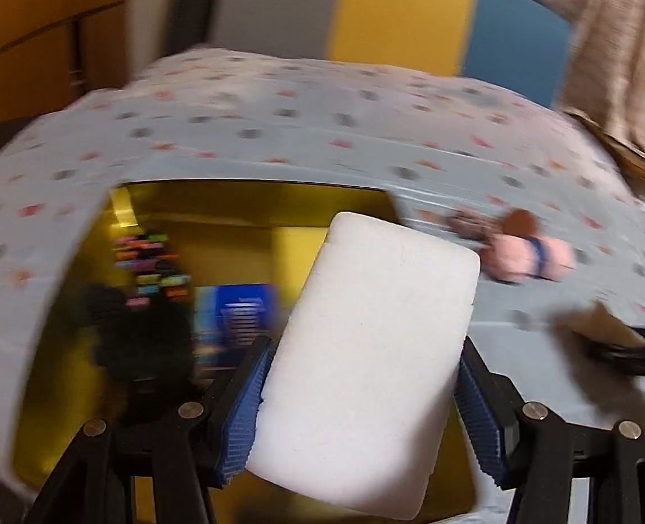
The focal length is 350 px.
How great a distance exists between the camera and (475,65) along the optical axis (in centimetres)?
82.9

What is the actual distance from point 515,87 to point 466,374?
1091 millimetres

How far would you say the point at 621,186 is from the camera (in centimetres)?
54.2

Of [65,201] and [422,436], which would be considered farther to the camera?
[65,201]

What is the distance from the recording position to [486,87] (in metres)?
0.752

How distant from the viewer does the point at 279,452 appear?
9.2 centimetres

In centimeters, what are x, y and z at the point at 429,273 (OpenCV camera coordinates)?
(3.6, 0.4, 11.5)

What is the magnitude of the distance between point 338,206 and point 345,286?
0.709 feet

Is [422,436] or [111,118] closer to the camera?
[422,436]

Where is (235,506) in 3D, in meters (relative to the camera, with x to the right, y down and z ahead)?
(-0.058, 0.150, 0.171)

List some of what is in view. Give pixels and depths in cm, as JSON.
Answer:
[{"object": "white foam block", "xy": [375, 352], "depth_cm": 10.4}, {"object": "open gold-lined box", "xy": [257, 205], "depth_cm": 32.0}]

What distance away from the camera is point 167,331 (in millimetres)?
210

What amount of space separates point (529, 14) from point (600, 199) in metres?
0.708

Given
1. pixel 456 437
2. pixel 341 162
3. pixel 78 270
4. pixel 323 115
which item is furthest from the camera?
pixel 323 115

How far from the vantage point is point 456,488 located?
157 millimetres

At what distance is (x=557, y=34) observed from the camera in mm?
733

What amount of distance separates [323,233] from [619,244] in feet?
1.629

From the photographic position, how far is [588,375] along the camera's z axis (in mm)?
256
